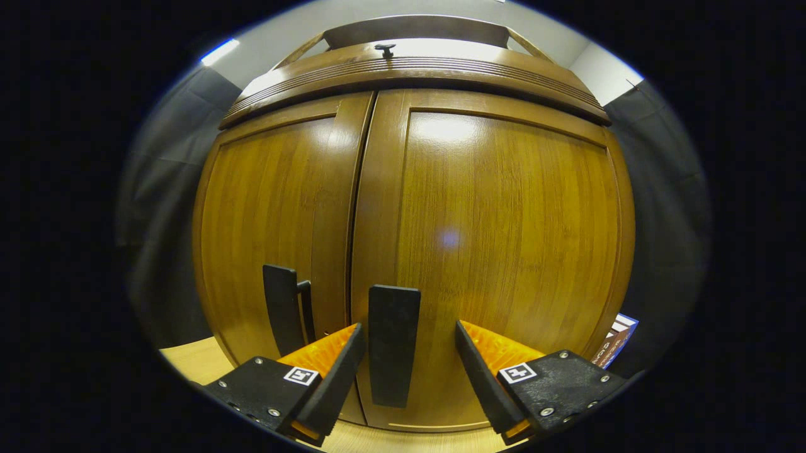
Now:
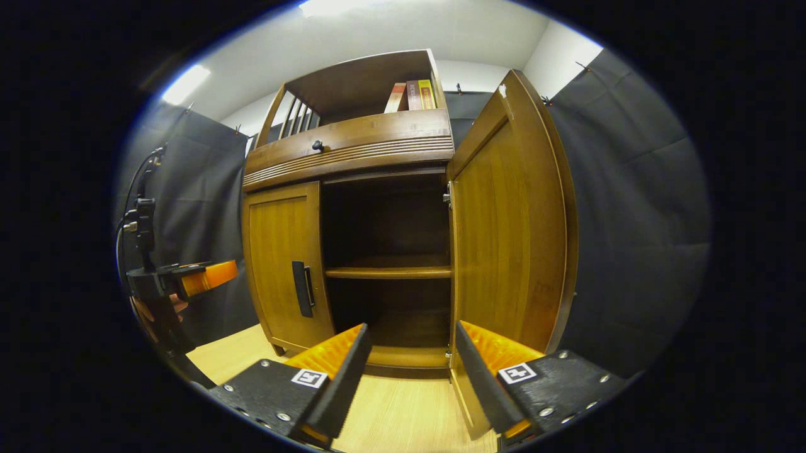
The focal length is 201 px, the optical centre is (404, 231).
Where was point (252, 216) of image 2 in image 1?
[217, 162]
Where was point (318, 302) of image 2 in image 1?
hidden
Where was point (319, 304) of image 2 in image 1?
hidden
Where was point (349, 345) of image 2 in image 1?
on the gripper
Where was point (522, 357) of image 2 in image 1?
on the gripper
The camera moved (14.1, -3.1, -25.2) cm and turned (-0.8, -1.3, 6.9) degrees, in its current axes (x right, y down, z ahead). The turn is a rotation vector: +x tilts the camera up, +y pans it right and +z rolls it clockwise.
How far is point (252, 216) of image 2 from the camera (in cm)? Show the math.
Same point in image 1: (217, 162)
Lens distortion: too large to triangulate
Estimated depth ≈ 42.7 cm
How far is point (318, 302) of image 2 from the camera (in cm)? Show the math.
Same point in image 1: hidden, so can't triangulate
Estimated depth ≈ 41.0 cm
